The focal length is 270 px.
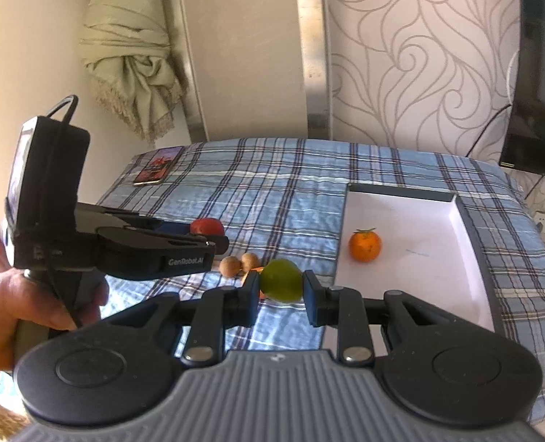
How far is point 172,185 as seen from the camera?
50.0cm

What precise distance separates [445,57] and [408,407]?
68.2cm

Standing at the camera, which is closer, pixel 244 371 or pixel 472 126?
pixel 244 371

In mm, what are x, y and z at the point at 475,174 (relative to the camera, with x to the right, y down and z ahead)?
(399, -88, 414)

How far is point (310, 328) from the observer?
0.246 metres

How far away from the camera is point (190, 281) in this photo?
31.5 cm

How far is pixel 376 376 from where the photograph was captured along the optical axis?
0.049m

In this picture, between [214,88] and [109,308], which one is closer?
[109,308]

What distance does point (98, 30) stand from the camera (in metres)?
0.392

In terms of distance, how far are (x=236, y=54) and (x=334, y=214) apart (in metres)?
0.447

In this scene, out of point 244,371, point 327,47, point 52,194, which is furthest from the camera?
point 327,47

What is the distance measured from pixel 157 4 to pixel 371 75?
0.549 meters

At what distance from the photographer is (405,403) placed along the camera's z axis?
39 millimetres

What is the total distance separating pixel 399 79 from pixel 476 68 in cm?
21.1

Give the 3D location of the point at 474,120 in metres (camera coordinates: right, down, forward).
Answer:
(0.509, -0.249, 0.501)

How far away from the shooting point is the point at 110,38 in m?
0.416

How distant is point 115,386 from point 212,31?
0.682 m

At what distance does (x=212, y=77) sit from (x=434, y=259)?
2.027ft

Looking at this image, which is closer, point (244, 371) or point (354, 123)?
point (244, 371)

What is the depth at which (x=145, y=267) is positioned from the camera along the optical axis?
131mm

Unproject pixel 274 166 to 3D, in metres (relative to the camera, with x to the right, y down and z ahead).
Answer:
(0.004, -0.104, 0.508)

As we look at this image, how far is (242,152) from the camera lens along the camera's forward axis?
54.7 cm

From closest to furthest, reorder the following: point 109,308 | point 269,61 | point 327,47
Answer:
point 109,308, point 327,47, point 269,61
